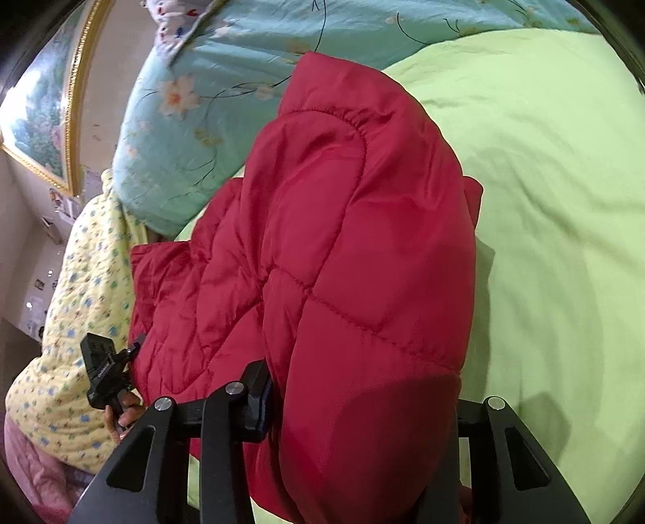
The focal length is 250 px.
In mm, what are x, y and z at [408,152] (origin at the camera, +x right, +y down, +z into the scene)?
(32, -48, 85)

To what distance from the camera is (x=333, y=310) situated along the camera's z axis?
8.0cm

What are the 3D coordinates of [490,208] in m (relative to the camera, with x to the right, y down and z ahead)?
(0.125, -0.052, 0.155)

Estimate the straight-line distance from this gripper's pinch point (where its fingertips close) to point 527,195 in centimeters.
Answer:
17.6

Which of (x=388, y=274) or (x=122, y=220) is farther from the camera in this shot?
(x=122, y=220)

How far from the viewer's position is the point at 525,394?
98 mm

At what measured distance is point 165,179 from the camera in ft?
1.66

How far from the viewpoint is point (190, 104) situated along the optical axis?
12.93 inches

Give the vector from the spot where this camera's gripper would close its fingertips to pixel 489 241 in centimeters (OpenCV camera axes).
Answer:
(11.6, -6.1, 2.1)

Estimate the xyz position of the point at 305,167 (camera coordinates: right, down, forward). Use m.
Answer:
(-0.010, -0.051, 0.108)

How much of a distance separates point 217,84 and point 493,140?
420mm

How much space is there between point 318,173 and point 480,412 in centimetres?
11.4

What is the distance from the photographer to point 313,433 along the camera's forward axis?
64 mm

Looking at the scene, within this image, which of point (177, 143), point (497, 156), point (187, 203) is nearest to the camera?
point (497, 156)

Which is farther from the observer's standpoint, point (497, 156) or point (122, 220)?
point (122, 220)

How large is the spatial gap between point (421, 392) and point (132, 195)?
86.8 centimetres

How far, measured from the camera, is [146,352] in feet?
0.86

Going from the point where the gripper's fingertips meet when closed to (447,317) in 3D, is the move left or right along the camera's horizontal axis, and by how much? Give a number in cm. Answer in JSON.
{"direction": "right", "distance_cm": 3.7}

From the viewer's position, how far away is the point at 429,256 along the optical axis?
0.246ft

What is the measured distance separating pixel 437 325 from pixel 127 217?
3.121 ft

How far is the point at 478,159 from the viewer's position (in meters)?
0.17

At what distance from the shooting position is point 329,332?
77 mm

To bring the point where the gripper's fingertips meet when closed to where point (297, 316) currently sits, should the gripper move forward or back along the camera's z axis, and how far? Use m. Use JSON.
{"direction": "back", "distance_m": 0.039}

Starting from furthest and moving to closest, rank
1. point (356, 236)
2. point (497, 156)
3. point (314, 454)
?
1. point (497, 156)
2. point (356, 236)
3. point (314, 454)

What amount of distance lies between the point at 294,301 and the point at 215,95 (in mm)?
441

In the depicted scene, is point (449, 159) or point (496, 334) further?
point (496, 334)

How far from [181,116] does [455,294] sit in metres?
0.53
